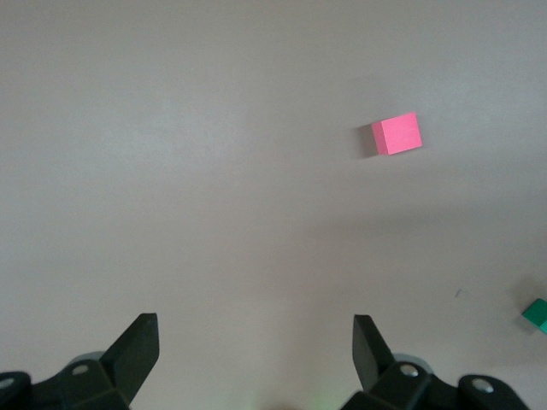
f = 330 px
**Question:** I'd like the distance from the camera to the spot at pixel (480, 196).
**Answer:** 636 mm

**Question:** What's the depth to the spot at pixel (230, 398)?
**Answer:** 723 mm

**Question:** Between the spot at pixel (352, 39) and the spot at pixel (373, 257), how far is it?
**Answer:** 411 mm

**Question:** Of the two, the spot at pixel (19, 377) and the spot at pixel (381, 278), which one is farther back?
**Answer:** the spot at pixel (381, 278)

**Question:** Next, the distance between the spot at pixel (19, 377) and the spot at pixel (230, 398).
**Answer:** 723 mm

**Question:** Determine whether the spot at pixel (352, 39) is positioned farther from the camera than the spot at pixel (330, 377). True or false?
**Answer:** false

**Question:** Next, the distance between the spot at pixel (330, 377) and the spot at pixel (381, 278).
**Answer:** 245 mm

